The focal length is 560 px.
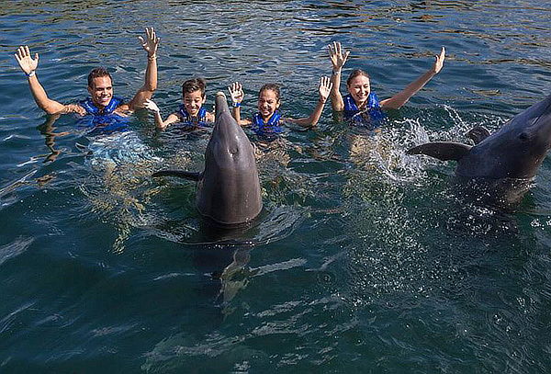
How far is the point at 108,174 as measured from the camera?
7.78 m

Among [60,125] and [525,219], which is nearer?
[525,219]

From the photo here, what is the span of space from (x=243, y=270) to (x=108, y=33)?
1222cm

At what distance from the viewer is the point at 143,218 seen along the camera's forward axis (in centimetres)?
670

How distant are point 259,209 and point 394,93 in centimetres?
631

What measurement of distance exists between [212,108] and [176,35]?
20.5 feet

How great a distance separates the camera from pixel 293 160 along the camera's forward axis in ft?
27.4

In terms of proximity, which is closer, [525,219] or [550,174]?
[525,219]

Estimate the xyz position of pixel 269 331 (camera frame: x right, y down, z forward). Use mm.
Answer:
(-51, 1232, 4824)

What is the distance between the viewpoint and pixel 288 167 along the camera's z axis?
8.11 m

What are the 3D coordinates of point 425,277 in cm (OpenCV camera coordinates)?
(147, 89, 552)

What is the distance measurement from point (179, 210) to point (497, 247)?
143 inches

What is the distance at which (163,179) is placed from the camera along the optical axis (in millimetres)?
7609

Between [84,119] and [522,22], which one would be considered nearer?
[84,119]

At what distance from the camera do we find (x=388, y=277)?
550 cm

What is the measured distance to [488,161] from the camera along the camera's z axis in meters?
7.10

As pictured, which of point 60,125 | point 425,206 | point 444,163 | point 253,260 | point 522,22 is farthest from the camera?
point 522,22

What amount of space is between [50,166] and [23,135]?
1570mm

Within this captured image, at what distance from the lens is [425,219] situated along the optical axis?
6.64m

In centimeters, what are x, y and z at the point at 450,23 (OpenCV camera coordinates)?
(527, -493, 1702)

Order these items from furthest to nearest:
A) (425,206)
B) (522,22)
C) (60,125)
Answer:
(522,22) > (60,125) > (425,206)

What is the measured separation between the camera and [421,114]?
10.2 m

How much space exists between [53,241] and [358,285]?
3.35 metres
